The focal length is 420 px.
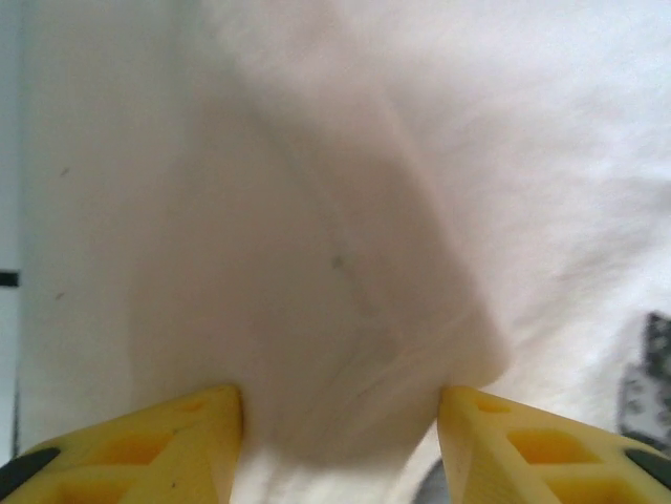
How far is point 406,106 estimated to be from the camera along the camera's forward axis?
0.335 feet

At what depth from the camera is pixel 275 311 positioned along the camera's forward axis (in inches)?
3.97

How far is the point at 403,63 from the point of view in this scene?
0.102 metres

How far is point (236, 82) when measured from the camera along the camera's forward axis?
9.8 cm

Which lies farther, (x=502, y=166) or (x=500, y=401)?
(x=502, y=166)

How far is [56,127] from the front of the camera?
3.73 inches

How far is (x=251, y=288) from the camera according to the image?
0.329ft

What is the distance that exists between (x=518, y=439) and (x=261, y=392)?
0.190 feet

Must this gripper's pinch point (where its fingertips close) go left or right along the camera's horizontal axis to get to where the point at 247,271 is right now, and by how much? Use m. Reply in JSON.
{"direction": "left", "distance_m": 0.022}

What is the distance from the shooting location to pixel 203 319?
0.099 meters

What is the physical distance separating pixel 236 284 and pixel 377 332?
0.037 m

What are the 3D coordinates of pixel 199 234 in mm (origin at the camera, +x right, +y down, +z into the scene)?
(-32, -5, 99)

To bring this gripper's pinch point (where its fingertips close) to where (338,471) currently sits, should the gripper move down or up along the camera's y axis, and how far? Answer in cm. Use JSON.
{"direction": "down", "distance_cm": 2.1}

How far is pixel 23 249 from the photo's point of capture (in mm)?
95

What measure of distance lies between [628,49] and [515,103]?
3.4cm

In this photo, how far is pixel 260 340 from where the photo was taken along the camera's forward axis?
0.101 meters

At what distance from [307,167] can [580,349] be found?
8.6cm

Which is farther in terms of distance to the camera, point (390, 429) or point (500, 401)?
point (390, 429)

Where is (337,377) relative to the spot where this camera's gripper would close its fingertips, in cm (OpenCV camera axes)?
(-0.1, -0.4, 0.9)

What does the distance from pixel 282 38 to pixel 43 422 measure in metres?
0.107

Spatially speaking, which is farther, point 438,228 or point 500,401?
point 438,228

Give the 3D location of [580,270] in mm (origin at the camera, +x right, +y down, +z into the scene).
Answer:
(65, 4, 108)

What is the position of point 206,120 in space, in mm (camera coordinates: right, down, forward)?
(-30, -32, 98)

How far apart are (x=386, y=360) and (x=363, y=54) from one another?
0.076m

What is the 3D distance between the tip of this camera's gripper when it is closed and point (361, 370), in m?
0.012
